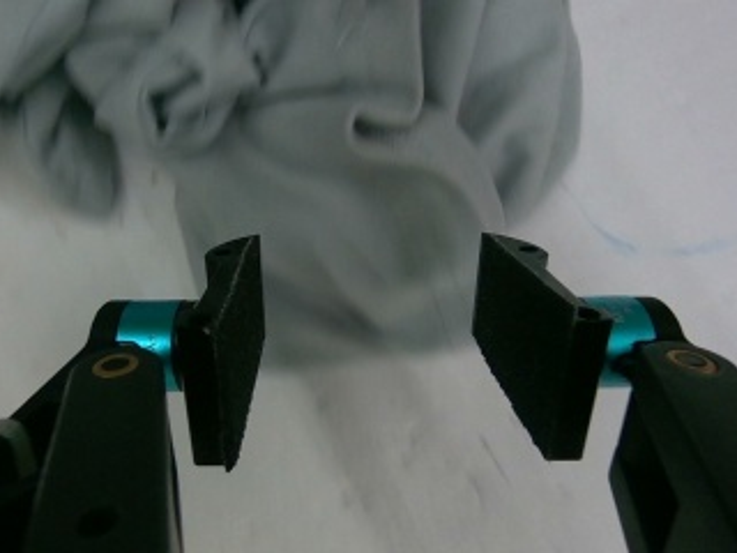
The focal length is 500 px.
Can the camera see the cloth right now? yes
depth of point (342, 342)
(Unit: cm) 13.6 centimeters
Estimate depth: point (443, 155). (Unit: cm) 13.1 centimeters
